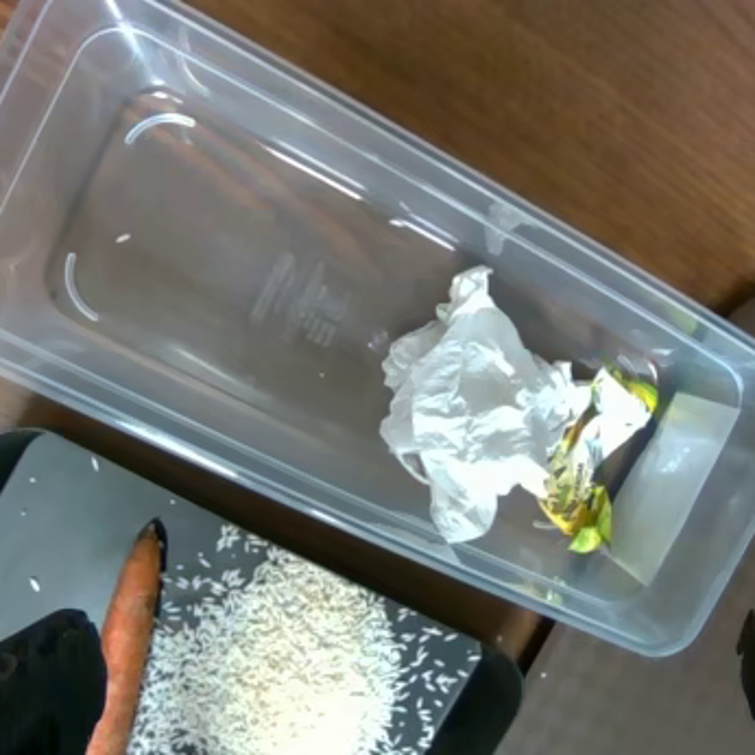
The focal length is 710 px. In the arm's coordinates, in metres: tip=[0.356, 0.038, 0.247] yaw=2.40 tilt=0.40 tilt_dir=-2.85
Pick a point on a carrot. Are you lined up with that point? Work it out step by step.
Carrot: pixel (129, 625)
Spot straight below the gripper: (302, 405)
Error right in the image: about -0.079 m
Error up in the image: about -0.098 m
Image right, in the arm's axes = (cos(yaw), sin(yaw)) = (cos(2.40), sin(2.40)) = (-0.737, 0.675)
Image up, in the arm's axes = (-sin(yaw), cos(yaw)) = (-0.675, -0.737)
Move = error right * image right + error up * image up = -0.079 * (-0.737, 0.675) + (-0.098) * (-0.675, -0.737) = (0.124, 0.019) m
New position = tip + move = (0.356, 0.038) + (0.124, 0.019) = (0.480, 0.057) m
Length of the move = sqrt(0.124^2 + 0.019^2) = 0.125 m
Lined up (within 0.02 m)? 0.125 >= 0.02, so no
